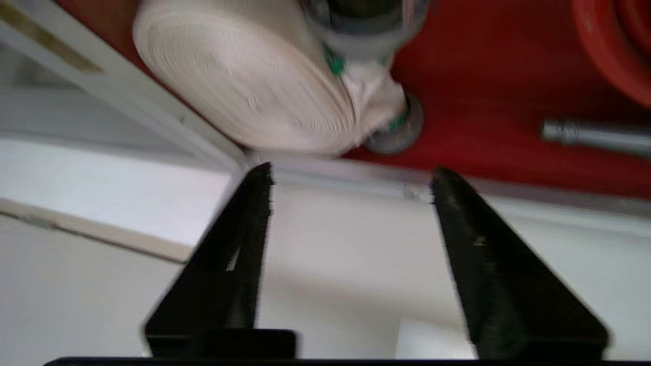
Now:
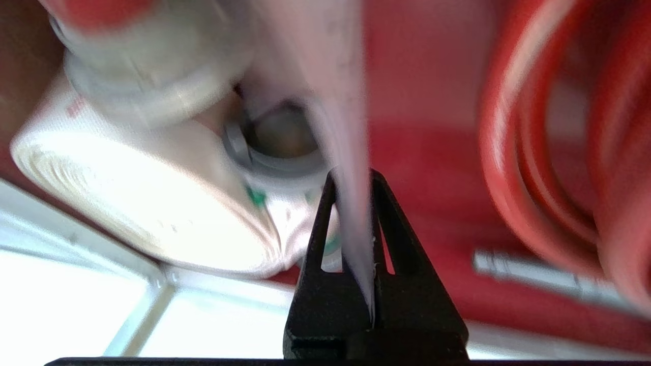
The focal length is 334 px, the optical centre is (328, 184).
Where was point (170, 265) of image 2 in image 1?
[253, 151]
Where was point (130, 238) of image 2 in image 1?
[221, 122]
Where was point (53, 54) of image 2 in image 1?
out of view
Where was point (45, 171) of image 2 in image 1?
[158, 54]
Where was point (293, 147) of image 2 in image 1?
[369, 8]
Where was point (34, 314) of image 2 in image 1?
[151, 199]
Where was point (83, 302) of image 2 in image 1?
[185, 188]
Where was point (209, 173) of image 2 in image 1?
[295, 40]
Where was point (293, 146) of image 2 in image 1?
[369, 7]
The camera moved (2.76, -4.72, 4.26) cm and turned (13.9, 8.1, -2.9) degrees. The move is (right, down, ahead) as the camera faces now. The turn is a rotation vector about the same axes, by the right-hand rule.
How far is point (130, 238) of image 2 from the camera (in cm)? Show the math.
In image 1: (221, 122)
Lens distortion: small
Without the rotation = (221, 122) rotated by (-13.9, -8.1, 2.9) degrees = (170, 196)
Shift in y = 196 - 238 = -42 px
Pixels from centre = 196 - 184 = 12 px
Depth = (focal length · move down - pixels from centre · move ahead) / shift = (334 · (-4.72) - 12 · 4.26) / (-42) = (-1576.48 - 51.12) / (-42) = -1627.6 / (-42) = 38.8 cm
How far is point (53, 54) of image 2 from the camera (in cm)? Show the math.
In image 1: out of view, so can't triangulate
Estimated depth ≈ 29.2 cm
